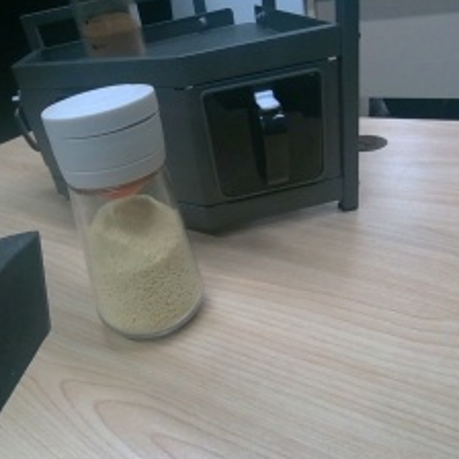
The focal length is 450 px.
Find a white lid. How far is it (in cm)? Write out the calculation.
Location: (105, 132)
Endpoints: (54, 155), (159, 120)
Apparent size = √((159 - 54)² + (155 - 120)²) = 111 px
Physical size ≈ 6.0 cm
Distance from the camera = focal length × physical size / apparent size = 450 × 6.0 / 111 = 24.3 cm
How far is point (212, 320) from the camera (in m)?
0.300
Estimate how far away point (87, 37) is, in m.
0.472
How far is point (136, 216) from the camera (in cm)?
25.7
